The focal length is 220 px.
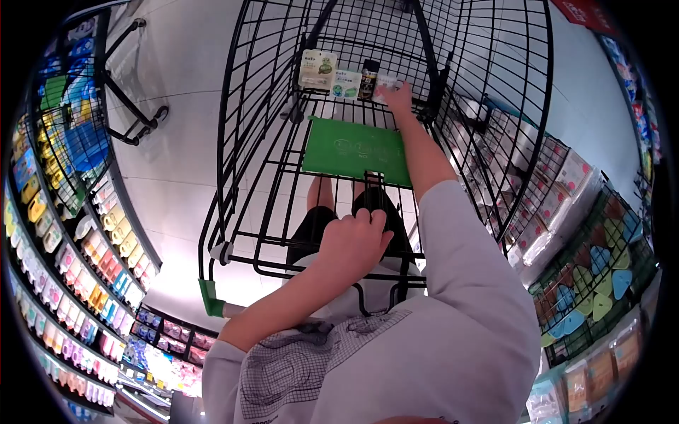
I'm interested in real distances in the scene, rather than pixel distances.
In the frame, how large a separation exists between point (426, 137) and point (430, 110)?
30.9 cm

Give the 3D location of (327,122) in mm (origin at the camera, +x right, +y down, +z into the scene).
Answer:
(-24, -197, 441)

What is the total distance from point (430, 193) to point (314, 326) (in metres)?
0.24

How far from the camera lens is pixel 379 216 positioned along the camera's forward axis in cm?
29.2

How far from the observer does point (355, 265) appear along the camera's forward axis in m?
0.25

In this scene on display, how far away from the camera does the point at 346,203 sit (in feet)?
2.34

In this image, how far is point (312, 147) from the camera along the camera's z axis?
0.39 meters

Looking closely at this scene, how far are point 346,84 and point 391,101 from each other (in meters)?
0.12

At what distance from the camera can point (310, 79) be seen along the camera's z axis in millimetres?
506

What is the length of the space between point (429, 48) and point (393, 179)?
0.51 metres

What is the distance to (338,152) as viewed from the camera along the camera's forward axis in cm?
39.1

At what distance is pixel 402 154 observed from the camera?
0.42 m

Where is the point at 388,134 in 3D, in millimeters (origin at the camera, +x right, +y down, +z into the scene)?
(108, -173, 448)

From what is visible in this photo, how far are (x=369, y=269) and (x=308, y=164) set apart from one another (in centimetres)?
21.2

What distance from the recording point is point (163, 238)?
1641 mm

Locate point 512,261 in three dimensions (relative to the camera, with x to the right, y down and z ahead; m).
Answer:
(0.475, 0.132, 0.444)

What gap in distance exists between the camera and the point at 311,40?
1.516ft
